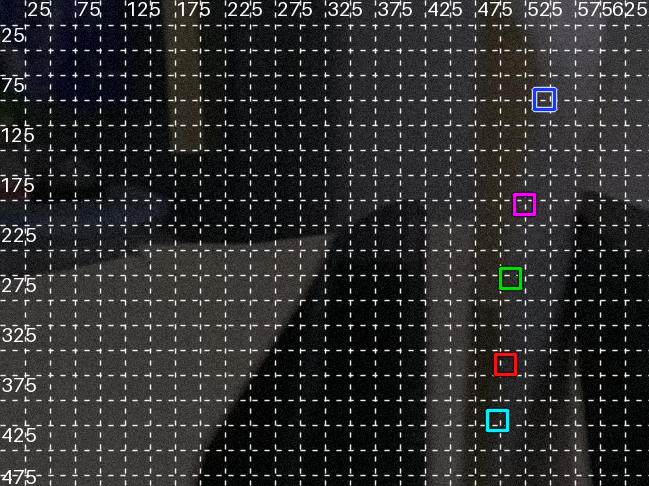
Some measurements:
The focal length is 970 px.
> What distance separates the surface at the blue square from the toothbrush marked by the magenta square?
About 0.009 meters.
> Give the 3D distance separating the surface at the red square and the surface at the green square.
About 0.008 meters.
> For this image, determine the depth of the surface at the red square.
About 0.089 meters.
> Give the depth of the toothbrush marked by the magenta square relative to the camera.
About 0.083 meters.
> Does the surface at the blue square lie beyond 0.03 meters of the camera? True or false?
True.
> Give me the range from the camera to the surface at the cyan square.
About 0.090 meters.
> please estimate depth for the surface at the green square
About 0.086 meters.
